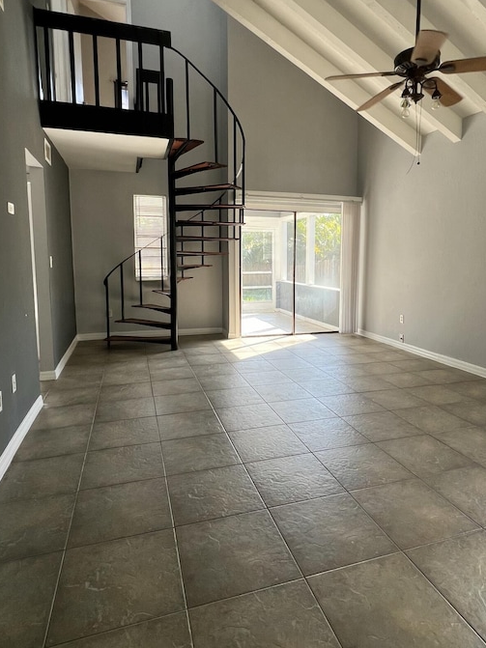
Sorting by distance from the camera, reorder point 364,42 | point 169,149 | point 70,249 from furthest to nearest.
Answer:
1. point 70,249
2. point 169,149
3. point 364,42

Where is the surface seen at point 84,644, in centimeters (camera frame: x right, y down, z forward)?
(-52, 106, 141)

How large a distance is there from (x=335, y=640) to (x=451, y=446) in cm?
176

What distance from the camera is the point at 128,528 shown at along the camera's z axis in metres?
2.00

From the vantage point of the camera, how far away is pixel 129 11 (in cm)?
568

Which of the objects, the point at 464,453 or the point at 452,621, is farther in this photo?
the point at 464,453

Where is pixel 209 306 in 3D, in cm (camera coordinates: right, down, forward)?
(-55, -31, 671)

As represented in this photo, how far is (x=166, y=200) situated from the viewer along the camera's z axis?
20.7 feet

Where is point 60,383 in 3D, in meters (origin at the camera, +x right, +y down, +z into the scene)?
(-1.85, 0.60, 4.21)

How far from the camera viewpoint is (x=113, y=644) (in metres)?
1.41

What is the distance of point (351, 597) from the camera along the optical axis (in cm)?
156

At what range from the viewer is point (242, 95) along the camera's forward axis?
576 cm

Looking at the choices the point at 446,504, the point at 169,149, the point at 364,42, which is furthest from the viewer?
the point at 169,149

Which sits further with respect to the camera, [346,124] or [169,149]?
[346,124]

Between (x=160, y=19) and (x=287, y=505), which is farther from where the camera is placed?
(x=160, y=19)

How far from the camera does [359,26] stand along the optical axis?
12.5ft

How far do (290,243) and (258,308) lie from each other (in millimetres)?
1804

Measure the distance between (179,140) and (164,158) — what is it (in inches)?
32.6

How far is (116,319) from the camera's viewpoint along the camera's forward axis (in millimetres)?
6370

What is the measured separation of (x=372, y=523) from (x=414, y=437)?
1.09 metres

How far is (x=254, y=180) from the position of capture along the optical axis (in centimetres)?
598

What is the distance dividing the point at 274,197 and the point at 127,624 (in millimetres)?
5532

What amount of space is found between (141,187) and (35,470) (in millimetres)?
4710
